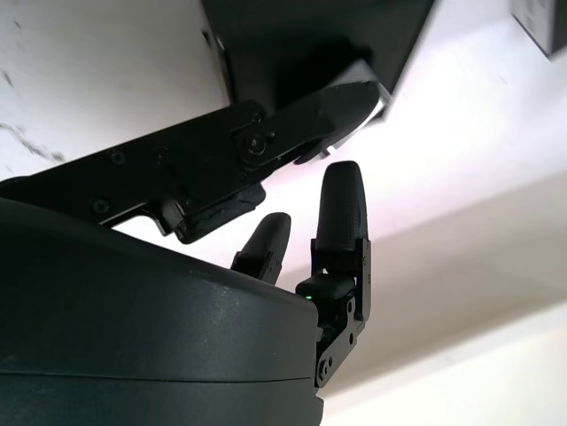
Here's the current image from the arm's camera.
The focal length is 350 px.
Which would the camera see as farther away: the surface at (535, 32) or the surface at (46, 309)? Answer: surface at (535, 32)
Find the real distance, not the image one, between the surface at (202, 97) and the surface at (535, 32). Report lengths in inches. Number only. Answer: 7.3
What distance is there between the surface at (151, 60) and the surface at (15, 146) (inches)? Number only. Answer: 3.3
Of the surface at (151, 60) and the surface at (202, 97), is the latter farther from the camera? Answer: yes
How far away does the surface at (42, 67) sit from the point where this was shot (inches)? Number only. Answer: 5.6
